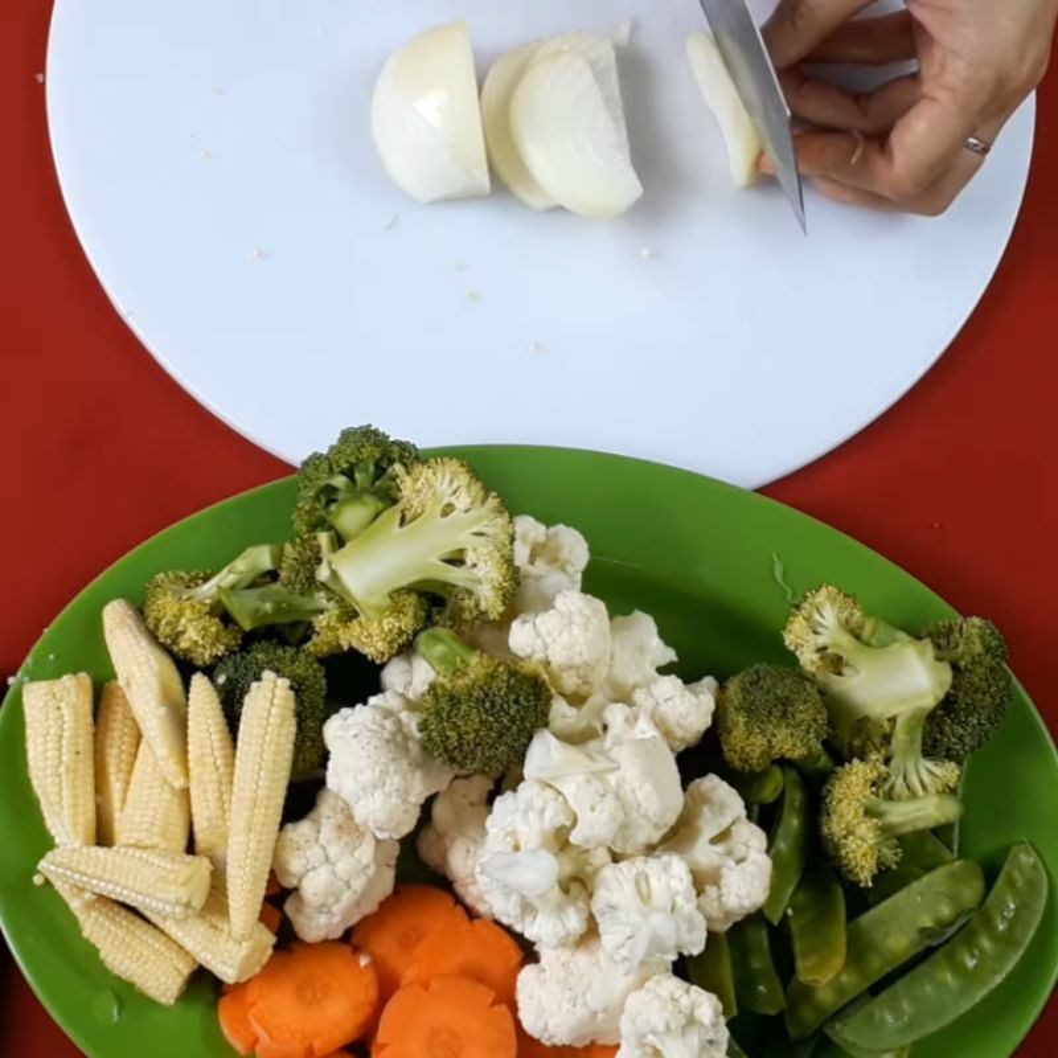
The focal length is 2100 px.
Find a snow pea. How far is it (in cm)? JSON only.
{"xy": [888, 942], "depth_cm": 69.8}
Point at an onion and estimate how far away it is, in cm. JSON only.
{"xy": [575, 126], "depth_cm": 74.6}
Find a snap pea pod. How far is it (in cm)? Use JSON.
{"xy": [958, 963], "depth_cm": 70.0}
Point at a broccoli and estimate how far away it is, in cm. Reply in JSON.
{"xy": [873, 688], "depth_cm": 71.3}
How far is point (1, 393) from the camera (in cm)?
75.9
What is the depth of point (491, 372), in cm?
76.4
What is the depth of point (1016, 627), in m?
0.788
